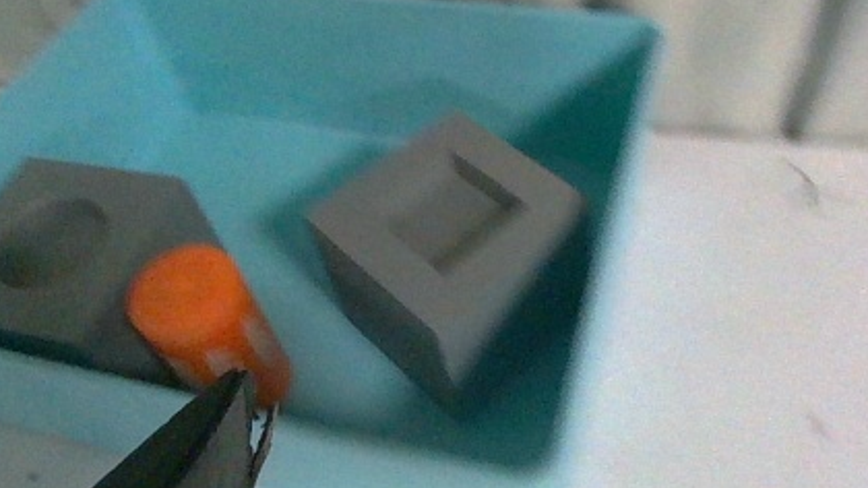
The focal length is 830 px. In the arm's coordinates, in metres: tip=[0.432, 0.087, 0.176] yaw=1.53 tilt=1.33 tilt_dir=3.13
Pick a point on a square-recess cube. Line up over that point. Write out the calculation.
Square-recess cube: at (435, 242)
Where the gripper would land: below the image
Offset right in the image ≈ -0.049 m
Offset up in the image ≈ 0.181 m
Image right, in the arm's axes = (cos(yaw), sin(yaw)) = (cos(1.53), sin(1.53)) = (0.041, 0.999)
Image up, in the arm's axes = (-sin(yaw), cos(yaw)) = (-0.999, 0.041)
Move = offset right × image right + offset up × image up = -0.049 × (0.041, 0.999) + 0.181 × (-0.999, 0.041) = (-0.183, -0.042) m
Goal = tip + move = (0.432, 0.087) + (-0.183, -0.042) = (0.249, 0.045) m
Length of the move = √((-0.183)² + (-0.042)²) = 0.188 m
Lined up to begin with (within 0.02 m)? 0.188 ≥ 0.02, so no
